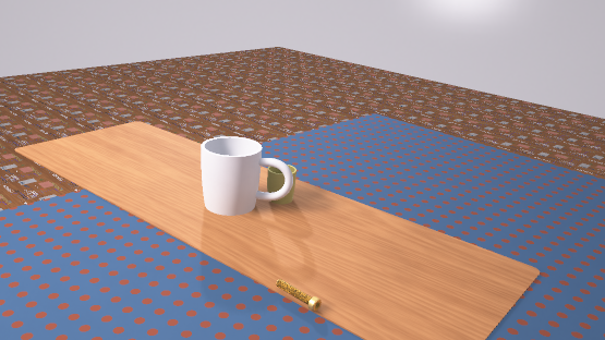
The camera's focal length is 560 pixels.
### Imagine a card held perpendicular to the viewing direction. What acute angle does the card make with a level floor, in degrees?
68

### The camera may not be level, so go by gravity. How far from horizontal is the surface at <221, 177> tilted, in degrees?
88

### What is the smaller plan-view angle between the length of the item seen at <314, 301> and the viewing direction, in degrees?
50

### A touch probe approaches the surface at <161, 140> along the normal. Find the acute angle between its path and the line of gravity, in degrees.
0

